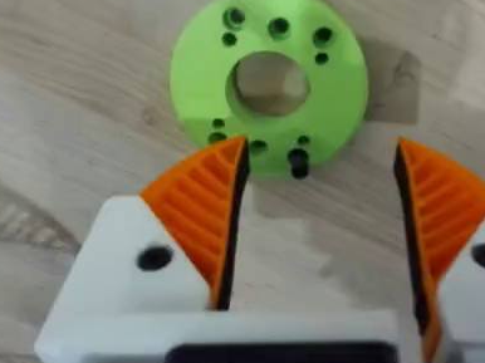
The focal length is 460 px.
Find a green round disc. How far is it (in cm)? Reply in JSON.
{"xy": [275, 19], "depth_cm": 19.6}
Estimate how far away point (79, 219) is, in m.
0.254
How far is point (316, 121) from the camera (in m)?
0.211
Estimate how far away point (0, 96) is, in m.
0.224
